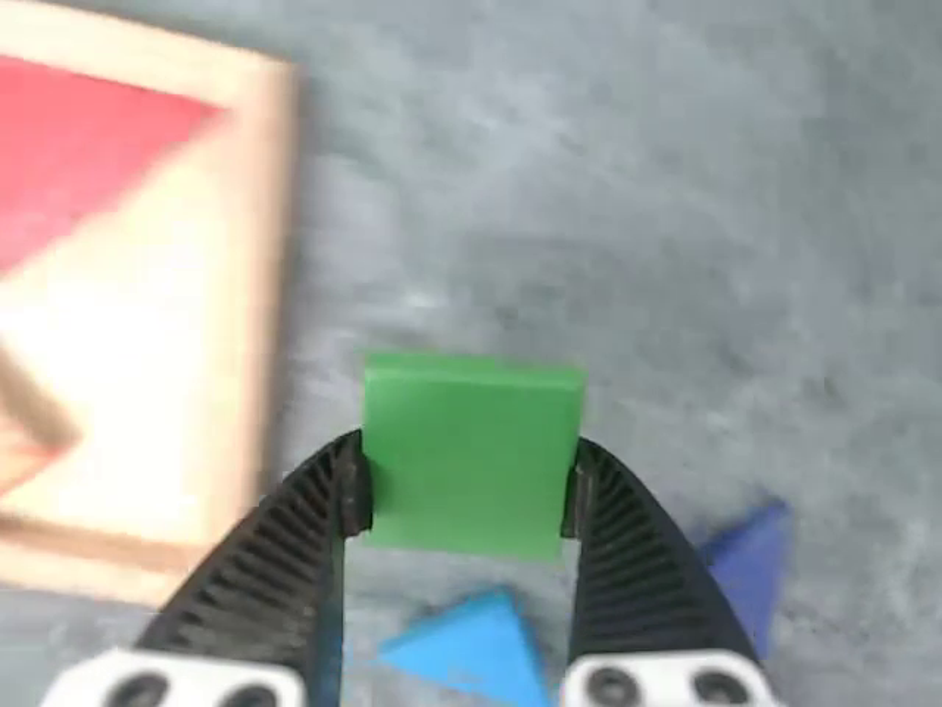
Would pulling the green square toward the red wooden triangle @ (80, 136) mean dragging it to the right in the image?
No.

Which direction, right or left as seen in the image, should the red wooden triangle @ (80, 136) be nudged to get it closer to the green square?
Right.

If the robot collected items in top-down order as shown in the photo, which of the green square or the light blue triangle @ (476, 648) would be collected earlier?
The green square.

